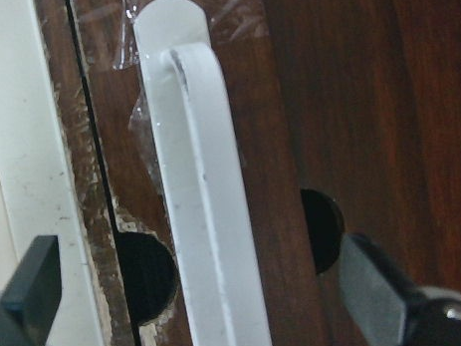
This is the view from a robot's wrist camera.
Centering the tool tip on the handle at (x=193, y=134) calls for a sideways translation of 0.2 cm to the left.
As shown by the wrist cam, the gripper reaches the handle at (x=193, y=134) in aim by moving up.
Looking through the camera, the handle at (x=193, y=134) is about 15.2 cm away.
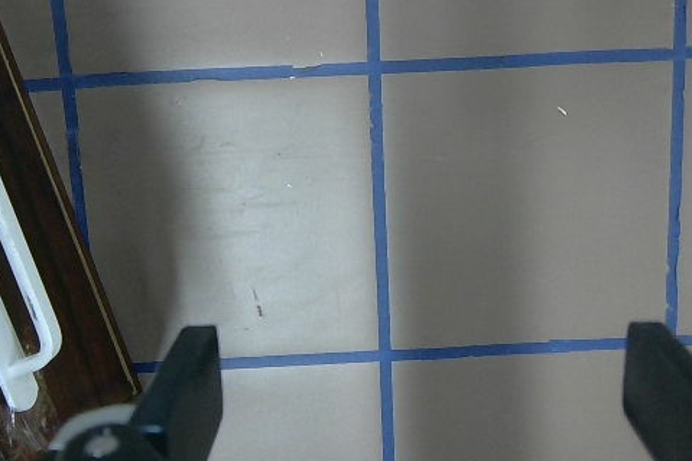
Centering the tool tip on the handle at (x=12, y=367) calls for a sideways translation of 21.5 cm to the left.
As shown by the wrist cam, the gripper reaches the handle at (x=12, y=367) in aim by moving down.
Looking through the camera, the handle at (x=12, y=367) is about 37.2 cm away.
